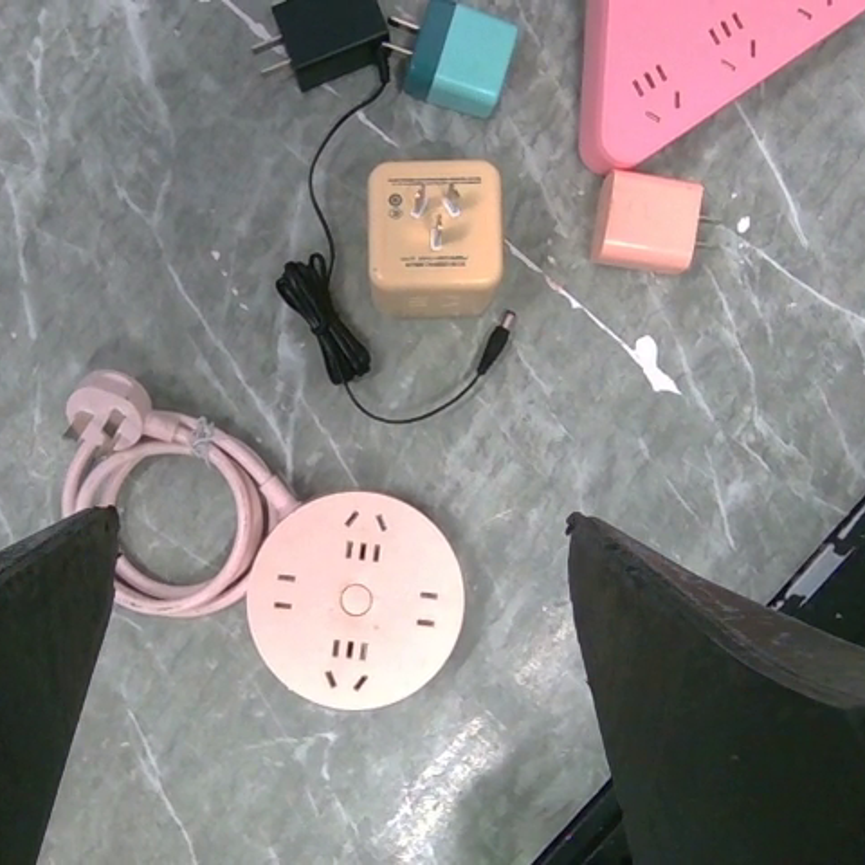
If you nudge a selection box from the tan power strip located at <433, 199> to the pink power strip located at <678, 54> on this image using arrow keys, do you press right or left?
Right.

Would at least one of these be false in the camera view: 'the pink power strip located at <678, 54> is right of the gripper', 'the gripper is left of the pink power strip located at <678, 54>'?
No.

